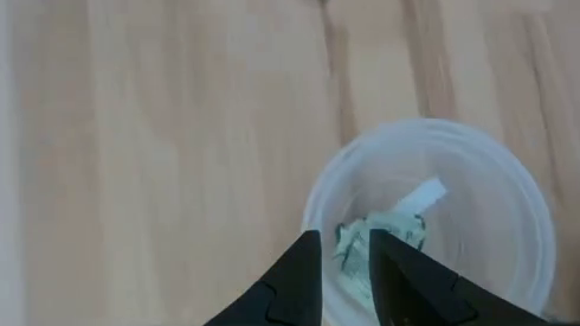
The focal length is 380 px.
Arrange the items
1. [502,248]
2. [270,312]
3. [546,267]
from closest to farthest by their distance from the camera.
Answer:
[270,312] → [546,267] → [502,248]

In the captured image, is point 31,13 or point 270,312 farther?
point 31,13

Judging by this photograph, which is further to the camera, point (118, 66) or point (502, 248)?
point (118, 66)

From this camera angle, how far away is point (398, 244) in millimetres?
92

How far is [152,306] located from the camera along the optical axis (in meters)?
0.205

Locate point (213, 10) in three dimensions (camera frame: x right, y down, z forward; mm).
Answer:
(-45, -90, 231)

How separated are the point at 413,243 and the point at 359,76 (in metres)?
0.098

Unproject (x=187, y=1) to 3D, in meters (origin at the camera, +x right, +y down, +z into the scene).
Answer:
(-0.061, -0.096, 0.233)

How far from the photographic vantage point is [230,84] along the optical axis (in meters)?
0.223

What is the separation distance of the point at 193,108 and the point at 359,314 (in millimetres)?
142

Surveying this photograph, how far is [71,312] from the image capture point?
0.677ft

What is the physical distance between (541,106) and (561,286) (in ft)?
0.326

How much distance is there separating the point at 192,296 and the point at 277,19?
0.164 metres

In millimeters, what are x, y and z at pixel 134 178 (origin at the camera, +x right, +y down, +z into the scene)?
(-87, 9, 217)

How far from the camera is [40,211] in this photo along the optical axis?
21.6 centimetres

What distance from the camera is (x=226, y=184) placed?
0.214 m

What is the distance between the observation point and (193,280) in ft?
0.678

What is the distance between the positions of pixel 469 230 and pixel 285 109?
0.121m

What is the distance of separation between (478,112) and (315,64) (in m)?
0.097

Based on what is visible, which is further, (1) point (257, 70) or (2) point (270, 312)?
(1) point (257, 70)

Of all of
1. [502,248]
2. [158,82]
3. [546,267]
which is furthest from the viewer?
[158,82]

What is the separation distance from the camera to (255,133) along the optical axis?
0.716 feet

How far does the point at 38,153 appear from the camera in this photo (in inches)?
8.72
